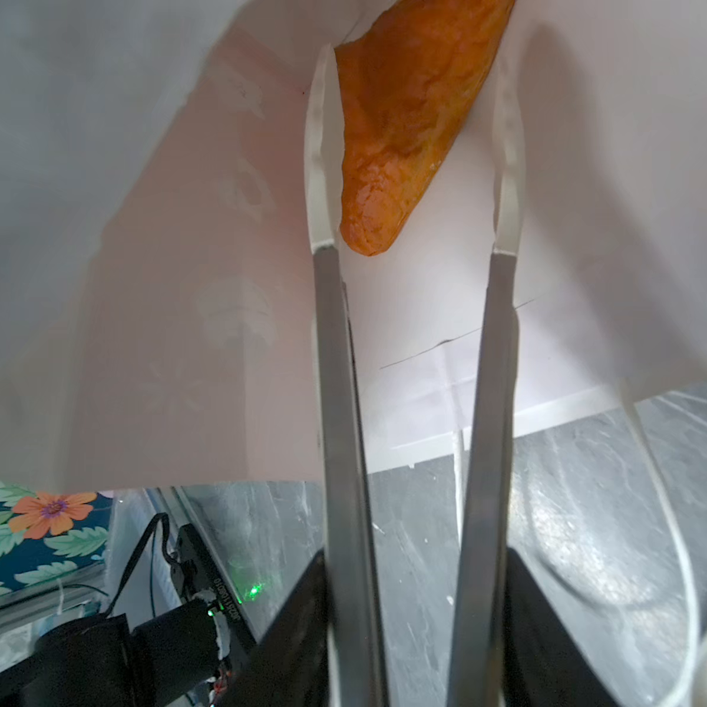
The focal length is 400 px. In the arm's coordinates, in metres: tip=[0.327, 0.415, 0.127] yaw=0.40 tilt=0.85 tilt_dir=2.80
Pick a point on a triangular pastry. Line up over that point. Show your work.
Triangular pastry: at (404, 122)
Going straight down, the gripper lands at: (565, 475)
Error right in the image ≈ -0.053 m
Error up in the image ≈ 0.150 m
Image right, in the arm's axes = (cos(yaw), sin(yaw)) = (cos(0.40), sin(0.40)) = (0.921, 0.389)
Image up, in the arm's axes = (-sin(yaw), cos(yaw)) = (-0.389, 0.921)
Move = error right × image right + error up × image up = -0.053 × (0.921, 0.389) + 0.150 × (-0.389, 0.921) = (-0.107, 0.118) m
Target = tip + move = (0.327, 0.415) + (-0.107, 0.118) = (0.220, 0.533) m
Length of the move = √((-0.107)² + 0.118²) = 0.159 m
Lined up already (within 0.02 m)? 0.159 ≥ 0.02, so no
